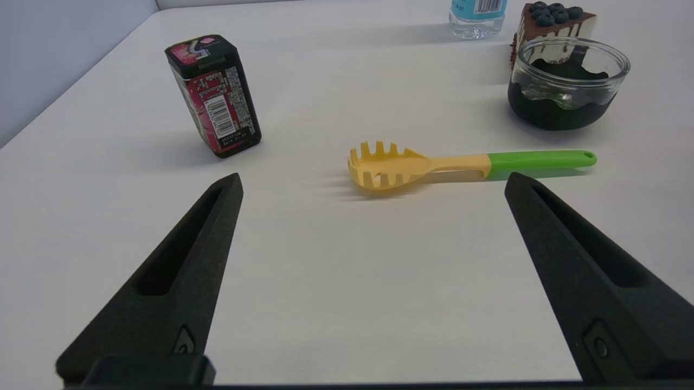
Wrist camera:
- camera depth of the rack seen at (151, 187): no rack visible
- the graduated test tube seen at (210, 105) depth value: no graduated test tube visible
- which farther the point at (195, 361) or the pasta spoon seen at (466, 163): the pasta spoon seen at (466, 163)
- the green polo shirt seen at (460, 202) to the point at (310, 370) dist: green polo shirt not found
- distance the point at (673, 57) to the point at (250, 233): 49.8 centimetres
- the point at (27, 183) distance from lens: 34.4 centimetres
